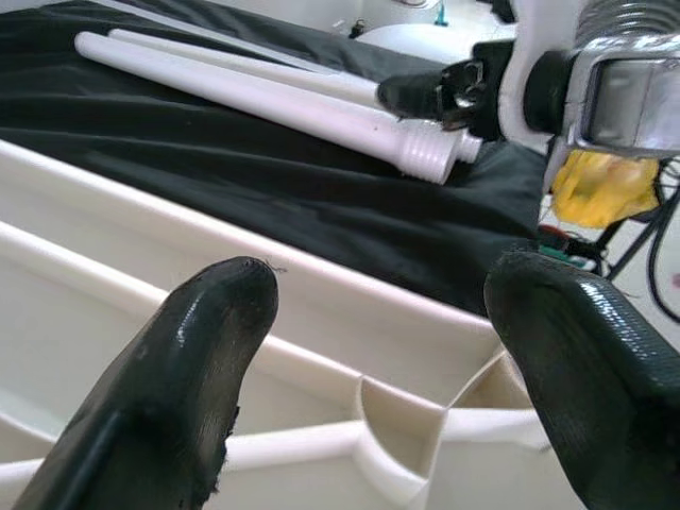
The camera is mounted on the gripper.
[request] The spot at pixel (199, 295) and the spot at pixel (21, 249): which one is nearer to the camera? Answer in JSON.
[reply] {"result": "spot at pixel (199, 295)"}
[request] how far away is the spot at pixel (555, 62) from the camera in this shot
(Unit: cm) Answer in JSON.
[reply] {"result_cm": 21.7}
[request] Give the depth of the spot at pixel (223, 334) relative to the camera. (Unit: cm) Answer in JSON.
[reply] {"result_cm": 7.2}
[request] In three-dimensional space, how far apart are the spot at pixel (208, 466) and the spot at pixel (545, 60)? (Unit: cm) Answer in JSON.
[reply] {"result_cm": 23.5}
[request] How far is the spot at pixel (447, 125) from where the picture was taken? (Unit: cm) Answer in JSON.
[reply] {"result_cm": 26.9}
